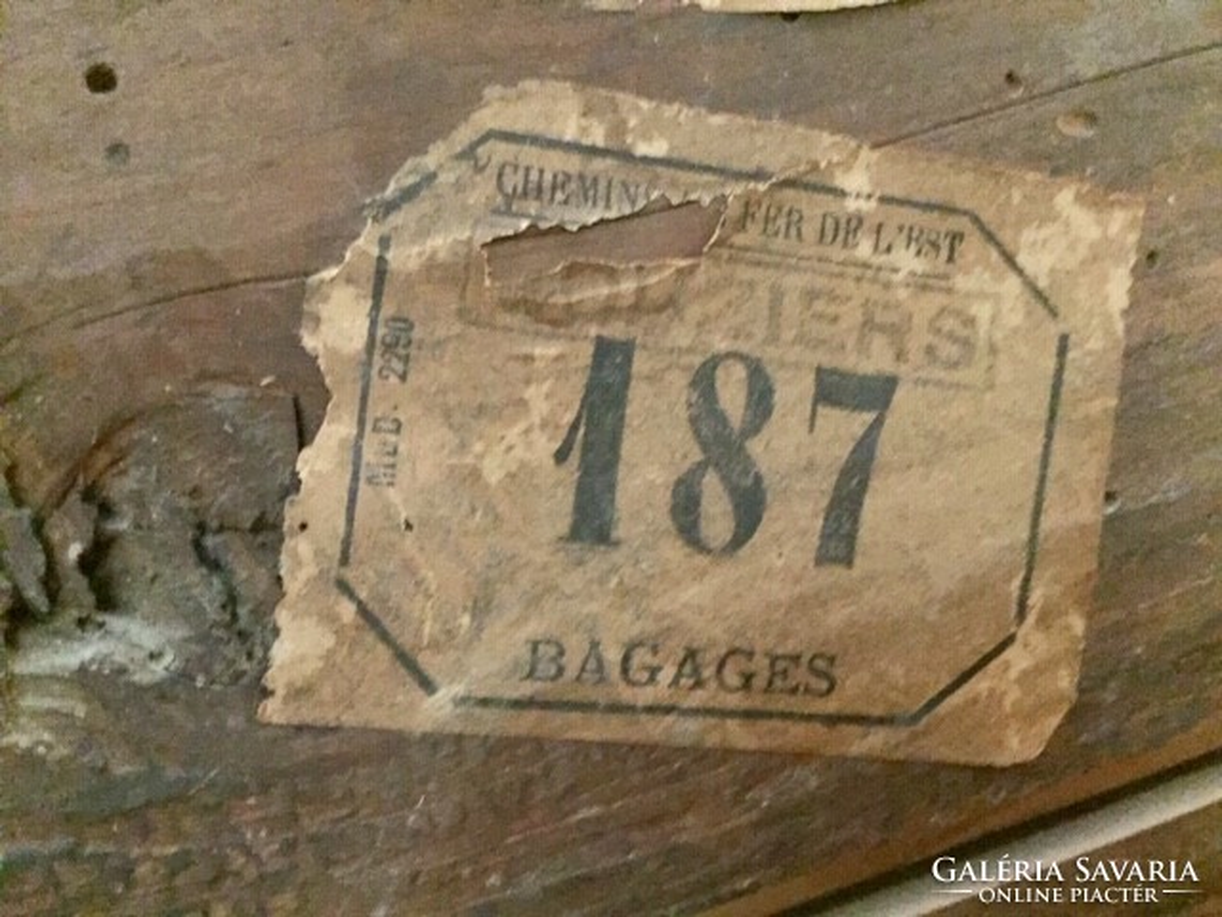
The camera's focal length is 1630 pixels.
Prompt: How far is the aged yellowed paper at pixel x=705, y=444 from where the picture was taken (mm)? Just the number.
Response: 157

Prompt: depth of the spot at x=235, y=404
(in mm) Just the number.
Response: 149

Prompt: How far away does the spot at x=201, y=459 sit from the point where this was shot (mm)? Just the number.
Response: 149

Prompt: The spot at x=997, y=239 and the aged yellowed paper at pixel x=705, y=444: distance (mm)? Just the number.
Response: 36

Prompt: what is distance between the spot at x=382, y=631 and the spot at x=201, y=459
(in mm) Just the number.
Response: 23

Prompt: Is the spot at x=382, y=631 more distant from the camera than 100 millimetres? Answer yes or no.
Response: Yes.

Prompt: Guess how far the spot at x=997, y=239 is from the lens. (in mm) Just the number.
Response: 161

